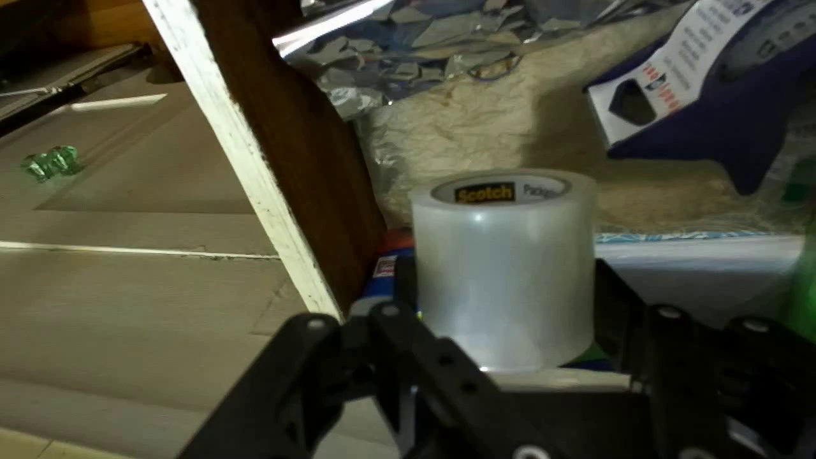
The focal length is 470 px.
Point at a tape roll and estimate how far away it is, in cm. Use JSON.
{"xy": [504, 271], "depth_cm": 13.3}
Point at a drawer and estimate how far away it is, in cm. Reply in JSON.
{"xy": [243, 146], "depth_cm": 20.2}
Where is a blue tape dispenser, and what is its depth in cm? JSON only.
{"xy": [688, 138], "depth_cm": 16.7}
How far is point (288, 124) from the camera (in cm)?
22.1
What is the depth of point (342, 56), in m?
0.213
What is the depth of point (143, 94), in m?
0.766
